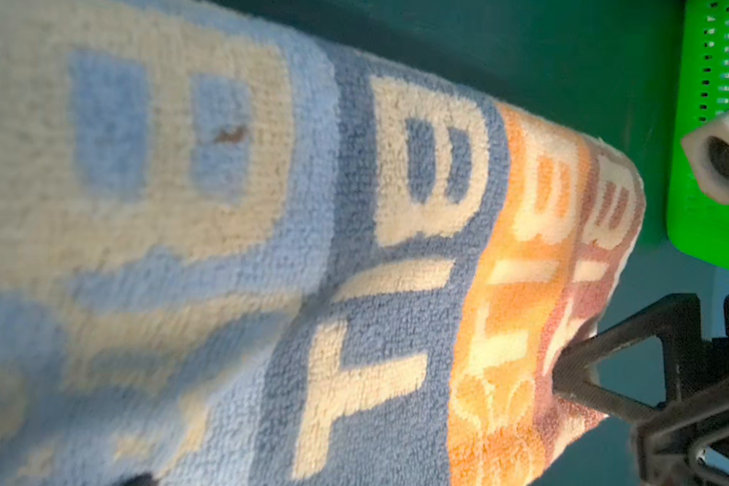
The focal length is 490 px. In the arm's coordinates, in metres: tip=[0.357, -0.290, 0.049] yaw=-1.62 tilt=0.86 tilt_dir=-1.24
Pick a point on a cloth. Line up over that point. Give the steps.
Cloth: at (110, 232)
Where the gripper would land: (316, 404)
Gap right in the picture ≈ -0.039 m
Gap up in the picture ≈ 0.046 m
Picture right, in the arm's axes = (cos(yaw), sin(yaw)) = (cos(-1.62), sin(-1.62)) = (-0.049, -0.999)
Picture up, in the arm's axes = (-sin(yaw), cos(yaw)) = (0.999, -0.049)
Move = gap right × picture right + gap up × picture up = -0.039 × (-0.049, -0.999) + 0.046 × (0.999, -0.049) = (0.048, 0.037) m
Target = tip + move = (0.357, -0.290) + (0.048, 0.037) = (0.405, -0.253) m
Distance to move = √(0.048² + 0.037²) = 0.061 m
Lined up to begin with (within 0.02 m)? 0.061 ≥ 0.02, so no
